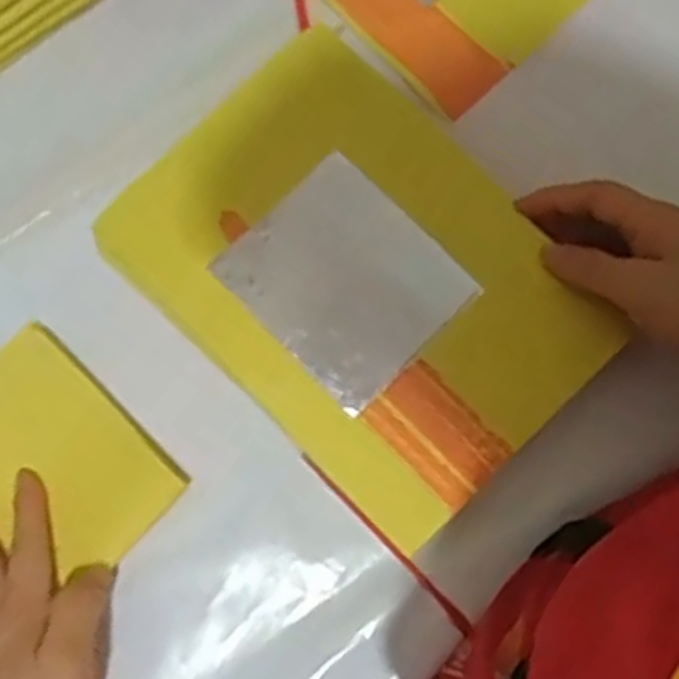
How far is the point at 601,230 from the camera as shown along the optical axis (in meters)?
0.446

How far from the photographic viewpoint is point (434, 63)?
515mm

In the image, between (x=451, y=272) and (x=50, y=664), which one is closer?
(x=50, y=664)

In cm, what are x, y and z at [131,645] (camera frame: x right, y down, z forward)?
(-10.2, 15.0, 45.6)

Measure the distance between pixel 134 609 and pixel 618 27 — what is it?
395mm

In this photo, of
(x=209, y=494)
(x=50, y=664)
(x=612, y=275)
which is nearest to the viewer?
(x=50, y=664)

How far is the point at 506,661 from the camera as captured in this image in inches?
15.21

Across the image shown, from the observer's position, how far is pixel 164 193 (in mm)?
476

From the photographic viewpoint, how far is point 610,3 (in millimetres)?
505

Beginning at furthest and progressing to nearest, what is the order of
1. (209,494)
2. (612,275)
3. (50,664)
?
(209,494), (612,275), (50,664)

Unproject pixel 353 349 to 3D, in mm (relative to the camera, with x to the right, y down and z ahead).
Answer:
(7, 5, 452)

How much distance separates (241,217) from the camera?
0.468m

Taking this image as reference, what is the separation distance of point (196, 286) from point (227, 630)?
0.560ft

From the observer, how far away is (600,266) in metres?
0.439

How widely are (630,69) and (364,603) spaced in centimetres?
31.4

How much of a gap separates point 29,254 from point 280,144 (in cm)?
21.8

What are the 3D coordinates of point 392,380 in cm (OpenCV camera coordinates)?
(2.6, 2.0, 44.7)

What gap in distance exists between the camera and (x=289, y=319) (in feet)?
1.482

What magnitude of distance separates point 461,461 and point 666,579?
0.576ft

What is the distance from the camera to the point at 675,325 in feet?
1.396

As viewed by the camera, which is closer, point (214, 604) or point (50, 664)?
point (50, 664)

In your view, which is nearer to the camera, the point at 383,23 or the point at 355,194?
the point at 355,194

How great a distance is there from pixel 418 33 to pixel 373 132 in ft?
0.290
